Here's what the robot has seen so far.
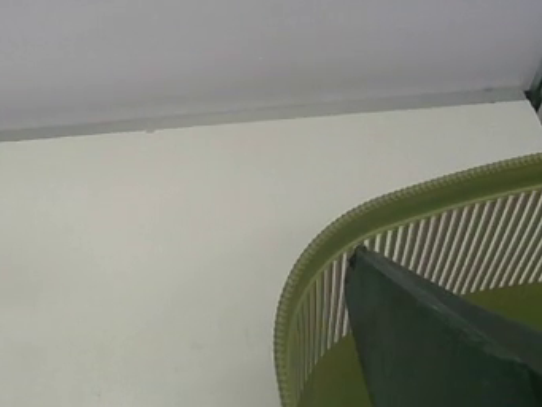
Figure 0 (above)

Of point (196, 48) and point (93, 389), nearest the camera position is point (93, 389).
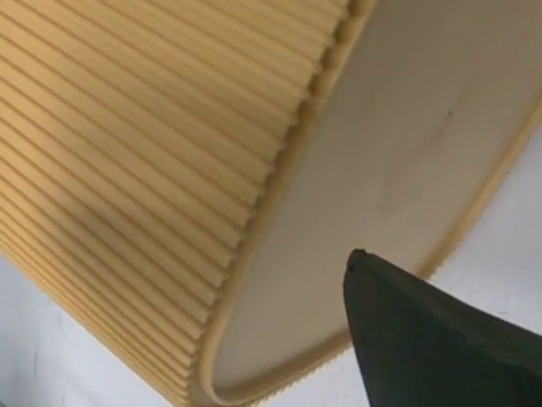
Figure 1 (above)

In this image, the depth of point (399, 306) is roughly 123 mm.
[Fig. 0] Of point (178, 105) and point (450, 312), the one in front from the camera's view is point (450, 312).
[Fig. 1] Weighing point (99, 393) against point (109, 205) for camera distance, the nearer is point (109, 205).
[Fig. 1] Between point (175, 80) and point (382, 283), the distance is 54 mm.
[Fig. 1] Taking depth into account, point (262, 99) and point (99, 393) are 427 mm apart.
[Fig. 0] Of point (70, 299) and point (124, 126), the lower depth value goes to point (70, 299).
